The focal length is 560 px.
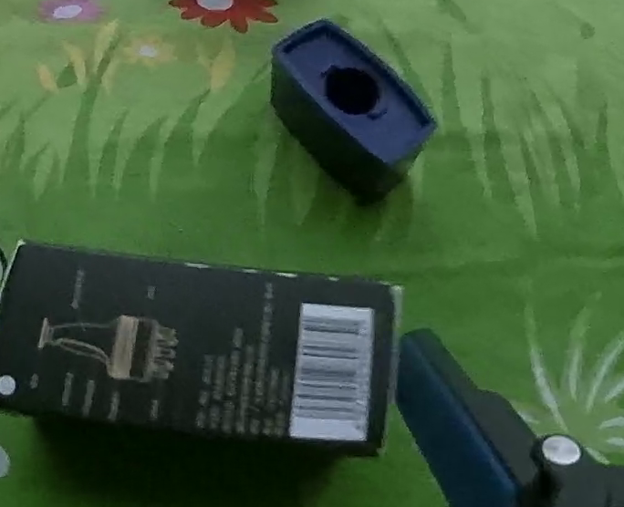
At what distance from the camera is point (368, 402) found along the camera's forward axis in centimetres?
11.0

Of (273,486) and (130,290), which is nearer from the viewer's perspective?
(130,290)

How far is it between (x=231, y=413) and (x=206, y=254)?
0.201 ft

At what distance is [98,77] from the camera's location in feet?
0.563

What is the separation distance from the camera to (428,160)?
0.178m

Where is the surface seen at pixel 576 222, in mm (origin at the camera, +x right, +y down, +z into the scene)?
(92, -7, 179)

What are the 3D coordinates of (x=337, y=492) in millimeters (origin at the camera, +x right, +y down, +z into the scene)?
(9, 63, 139)

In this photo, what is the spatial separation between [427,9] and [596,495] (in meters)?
0.186

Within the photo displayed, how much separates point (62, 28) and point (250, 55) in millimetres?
70

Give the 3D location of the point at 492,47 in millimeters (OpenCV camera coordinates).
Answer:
(74, -76, 202)

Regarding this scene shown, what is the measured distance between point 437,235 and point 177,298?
0.291 feet

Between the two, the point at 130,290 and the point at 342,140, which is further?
the point at 342,140

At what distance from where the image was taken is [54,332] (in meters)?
0.104

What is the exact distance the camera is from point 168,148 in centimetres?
16.6

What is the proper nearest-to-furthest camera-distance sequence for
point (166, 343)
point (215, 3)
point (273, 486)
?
point (166, 343), point (273, 486), point (215, 3)

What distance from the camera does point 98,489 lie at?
12.8 cm

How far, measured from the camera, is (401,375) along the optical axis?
0.387 feet

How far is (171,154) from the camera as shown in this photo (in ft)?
0.543

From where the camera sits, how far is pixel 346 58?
0.158 metres

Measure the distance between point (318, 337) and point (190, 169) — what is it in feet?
0.252

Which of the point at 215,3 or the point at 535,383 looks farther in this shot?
the point at 215,3

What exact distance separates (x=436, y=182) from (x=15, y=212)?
0.131 m

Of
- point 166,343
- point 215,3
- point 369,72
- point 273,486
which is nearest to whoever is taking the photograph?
point 166,343
